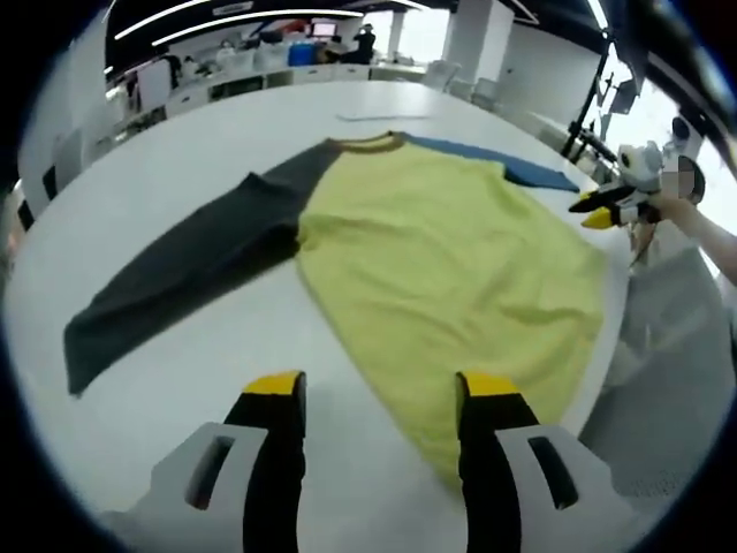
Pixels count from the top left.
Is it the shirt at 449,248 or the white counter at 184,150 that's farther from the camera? The white counter.
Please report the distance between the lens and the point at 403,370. Around 14.2 cm.
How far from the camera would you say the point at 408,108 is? Around 56.1 cm.
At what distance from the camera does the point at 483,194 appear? Around 28.8 cm.
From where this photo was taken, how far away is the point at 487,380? Around 8.9 cm.
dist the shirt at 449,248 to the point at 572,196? Around 42.8 cm.
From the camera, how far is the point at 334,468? Around 10.0 cm.
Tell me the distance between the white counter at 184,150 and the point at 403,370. Around 52.2 cm.
